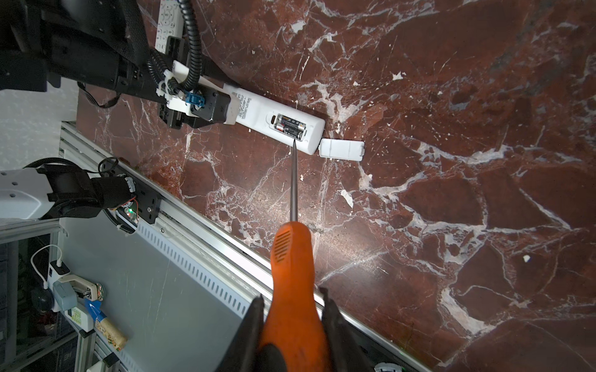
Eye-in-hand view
Find the depth of the spot at x=100, y=283. (Unit: mm)
Answer:
580 millimeters.
At what distance from the camera does the spot at x=192, y=333 appear? (Unit: mm)
Answer:
455 millimeters.
what is distance of the spot at x=358, y=155 to the camera
(Unit: mm)
Answer:
287 millimeters.
Hey, which is nearer the camera, the spot at x=371, y=199 or the spot at x=196, y=139?
Answer:
The spot at x=371, y=199.
Estimate the camera's range to the spot at x=398, y=290. (Unit: mm)
Answer:
287 millimeters.
What's the camera depth reading for the spot at x=450, y=24? (Unit: mm)
Answer:
237 millimeters.
how far away is the spot at x=358, y=155 from the spot at x=398, y=290
(Unit: mm)
Answer:
182 millimeters.
